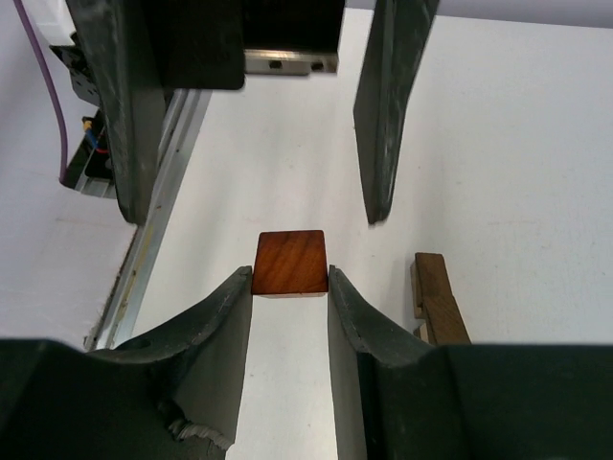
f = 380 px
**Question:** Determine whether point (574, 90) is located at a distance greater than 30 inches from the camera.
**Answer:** No.

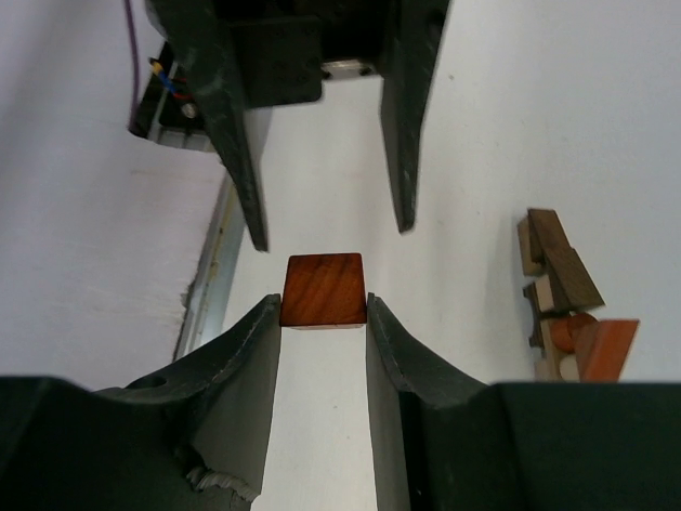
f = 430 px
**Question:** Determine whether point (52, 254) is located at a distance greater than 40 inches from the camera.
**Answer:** No.

